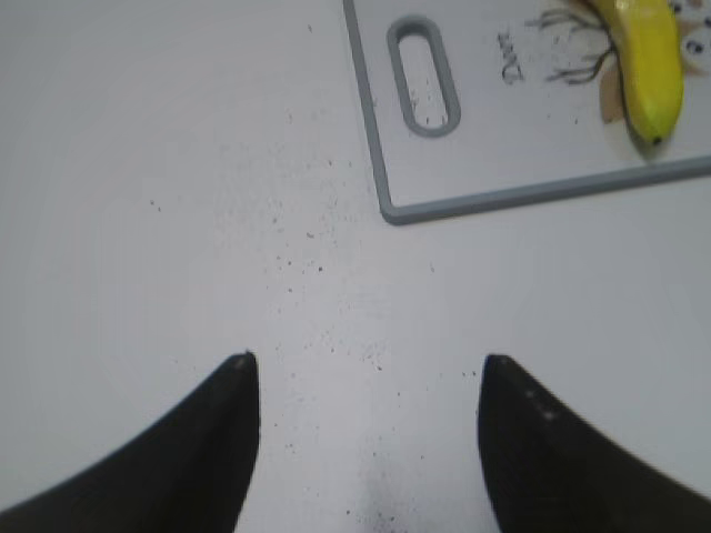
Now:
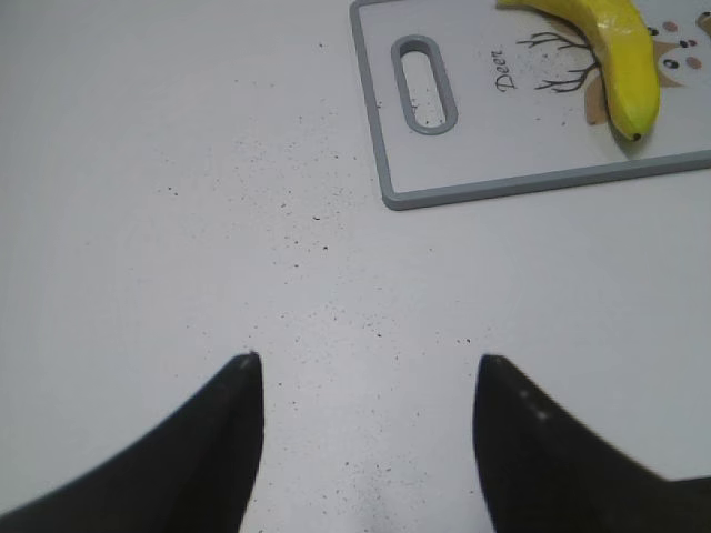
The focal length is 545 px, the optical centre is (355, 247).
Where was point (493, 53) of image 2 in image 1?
[500, 37]
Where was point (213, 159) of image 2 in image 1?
[198, 168]
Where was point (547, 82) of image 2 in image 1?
[558, 72]
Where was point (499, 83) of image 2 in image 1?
[506, 74]
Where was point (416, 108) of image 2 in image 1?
[415, 104]
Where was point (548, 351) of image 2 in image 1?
[557, 383]
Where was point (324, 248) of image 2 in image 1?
[319, 269]
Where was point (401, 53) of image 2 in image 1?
[398, 38]
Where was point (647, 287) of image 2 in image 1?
[663, 309]
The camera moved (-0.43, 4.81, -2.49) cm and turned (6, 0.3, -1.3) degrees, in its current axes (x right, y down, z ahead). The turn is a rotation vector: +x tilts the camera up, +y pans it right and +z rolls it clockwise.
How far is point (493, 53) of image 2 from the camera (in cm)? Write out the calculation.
Match in image 1: (500, 37)
Lens distortion: small
With the camera's turn undone = (500, 37) rotated by (-6, -0.3, 1.3) degrees = (496, 104)
Shift in y = 104 − 53 = 51 px
Pixels from centre = 104 − 247 = -143 px
Depth = (focal length × move down − pixels from centre × move ahead) / shift = (545 × 4.81 − (-143) × (-2.49)) / 51 = (2621.45 − 356.07) / 51 = 2265.38 / 51 = 44.4 cm
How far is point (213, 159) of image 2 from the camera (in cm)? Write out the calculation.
Match in image 1: (198, 168)
Lens distortion: small
With the camera's turn undone = (198, 168) rotated by (-6, -0.3, 1.3) degrees = (198, 222)
Shift in y = 222 − 159 = 63 px
Pixels from centre = 222 − 247 = -25 px
Depth = (focal length × move down − pixels from centre × move ahead) / shift = (545 × 4.81 − (-25) × (-2.49)) / 63 = (2621.45 − 62.25) / 63 = 2559.2 / 63 = 40.6 cm
